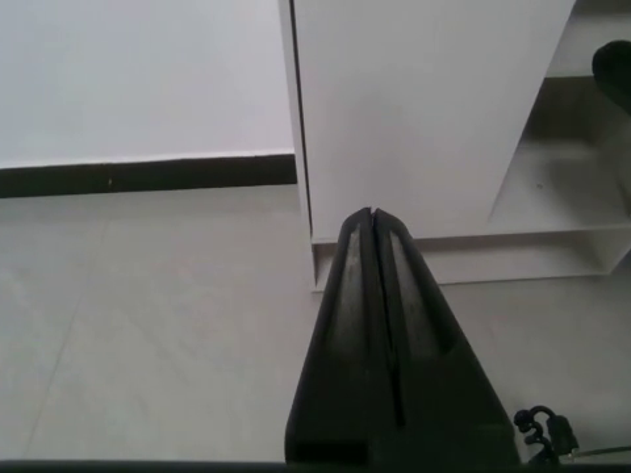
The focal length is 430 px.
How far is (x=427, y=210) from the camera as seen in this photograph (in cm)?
61.2

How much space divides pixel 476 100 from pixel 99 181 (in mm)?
742

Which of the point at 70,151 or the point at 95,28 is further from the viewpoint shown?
the point at 70,151

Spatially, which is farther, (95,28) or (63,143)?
(63,143)

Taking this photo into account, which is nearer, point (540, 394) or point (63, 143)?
point (540, 394)

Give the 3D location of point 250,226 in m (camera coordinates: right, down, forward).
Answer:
(-0.128, -0.019, 0.850)

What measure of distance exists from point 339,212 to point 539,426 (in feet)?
1.388

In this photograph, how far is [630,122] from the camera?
659 millimetres

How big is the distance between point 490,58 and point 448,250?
0.397m

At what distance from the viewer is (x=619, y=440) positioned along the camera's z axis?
0.613 m

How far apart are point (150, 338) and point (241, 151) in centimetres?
38.6

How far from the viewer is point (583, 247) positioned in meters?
0.784

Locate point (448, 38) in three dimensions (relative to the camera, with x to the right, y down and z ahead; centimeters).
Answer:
(13.3, -19.8, 42.4)

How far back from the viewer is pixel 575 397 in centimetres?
65.1

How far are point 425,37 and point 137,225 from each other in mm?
660

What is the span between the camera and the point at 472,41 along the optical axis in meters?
0.426

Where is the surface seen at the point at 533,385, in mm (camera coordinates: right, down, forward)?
(348, 239, 663)

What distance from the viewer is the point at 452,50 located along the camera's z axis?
1.421 ft

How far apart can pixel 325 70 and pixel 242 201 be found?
48.4 cm

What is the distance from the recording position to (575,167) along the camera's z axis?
2.374 ft

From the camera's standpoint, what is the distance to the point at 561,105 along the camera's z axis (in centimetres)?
80.1
